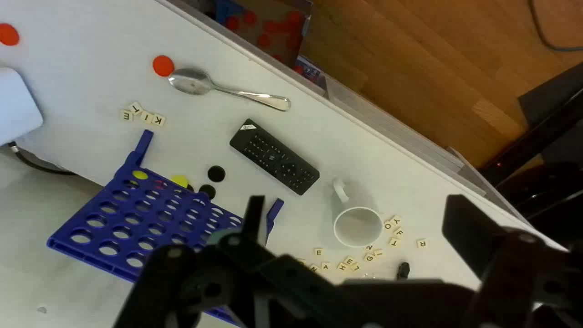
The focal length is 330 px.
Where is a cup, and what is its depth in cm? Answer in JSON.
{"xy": [355, 218], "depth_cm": 58.9}
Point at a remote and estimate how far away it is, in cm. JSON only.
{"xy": [274, 156], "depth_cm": 57.4}
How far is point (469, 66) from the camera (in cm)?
113.0
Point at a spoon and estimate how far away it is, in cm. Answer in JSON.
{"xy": [236, 92], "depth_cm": 54.3}
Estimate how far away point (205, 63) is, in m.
0.53
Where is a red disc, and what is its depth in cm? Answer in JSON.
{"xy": [162, 66], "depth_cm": 53.4}
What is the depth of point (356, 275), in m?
0.71
